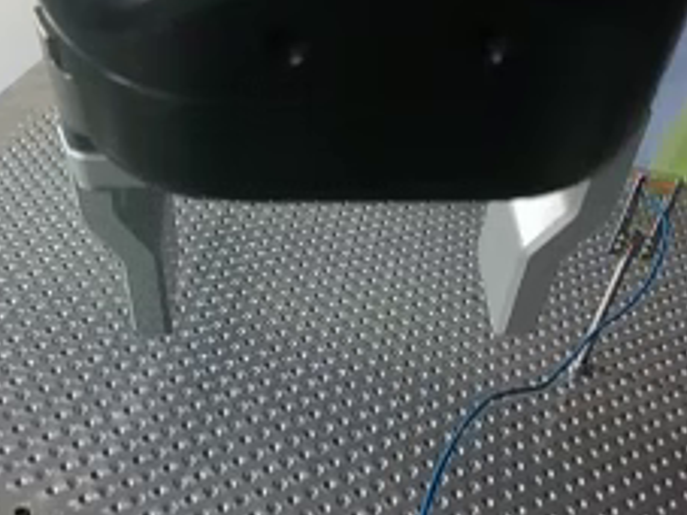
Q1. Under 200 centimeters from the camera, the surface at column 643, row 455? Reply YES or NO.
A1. YES.

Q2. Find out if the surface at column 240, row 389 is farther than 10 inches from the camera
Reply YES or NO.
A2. YES.

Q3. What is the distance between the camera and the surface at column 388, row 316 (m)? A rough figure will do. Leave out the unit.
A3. 0.74

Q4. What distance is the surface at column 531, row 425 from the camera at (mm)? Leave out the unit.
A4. 662

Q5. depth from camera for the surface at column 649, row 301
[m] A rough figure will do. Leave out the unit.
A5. 0.83

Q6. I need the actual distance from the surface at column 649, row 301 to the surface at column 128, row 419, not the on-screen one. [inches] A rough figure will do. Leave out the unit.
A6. 19

